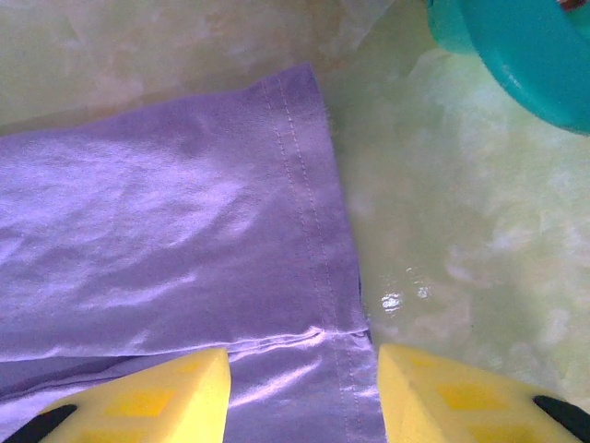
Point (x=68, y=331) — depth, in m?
roughly 0.178 meters
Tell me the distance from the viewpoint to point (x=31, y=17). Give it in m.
roughly 0.150 meters
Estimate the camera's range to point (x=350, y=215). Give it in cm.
roughly 17.0 centimeters
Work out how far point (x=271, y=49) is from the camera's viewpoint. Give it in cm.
roughly 15.5 centimeters
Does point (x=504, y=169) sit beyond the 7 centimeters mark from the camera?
yes
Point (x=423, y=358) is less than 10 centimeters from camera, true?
yes
